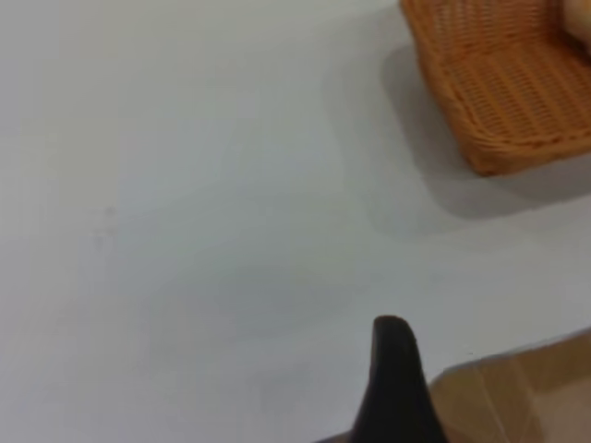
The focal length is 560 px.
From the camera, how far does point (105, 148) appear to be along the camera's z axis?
507 mm

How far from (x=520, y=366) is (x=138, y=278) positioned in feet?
0.965

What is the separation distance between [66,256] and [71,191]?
0.206 ft

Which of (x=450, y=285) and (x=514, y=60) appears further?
(x=514, y=60)

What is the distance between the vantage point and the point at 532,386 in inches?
16.16

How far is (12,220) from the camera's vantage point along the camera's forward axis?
0.470 metres

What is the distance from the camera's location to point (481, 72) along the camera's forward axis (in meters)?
0.543

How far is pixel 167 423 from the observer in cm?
38.7

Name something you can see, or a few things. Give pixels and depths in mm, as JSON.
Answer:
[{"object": "basket", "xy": [517, 102], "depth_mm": 524}]

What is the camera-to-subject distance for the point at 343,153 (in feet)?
1.658

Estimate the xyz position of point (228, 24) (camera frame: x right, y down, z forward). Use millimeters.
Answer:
(-76, -211, 591)

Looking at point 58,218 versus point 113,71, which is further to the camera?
point 113,71

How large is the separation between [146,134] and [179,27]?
14.3 centimetres

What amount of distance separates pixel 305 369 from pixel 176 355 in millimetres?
93

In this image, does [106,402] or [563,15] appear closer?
[106,402]

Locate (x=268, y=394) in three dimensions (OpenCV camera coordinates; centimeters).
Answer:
(-2.3, 11.8, 39.8)

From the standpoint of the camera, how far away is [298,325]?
0.423 meters

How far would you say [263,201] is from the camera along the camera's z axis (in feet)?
1.573
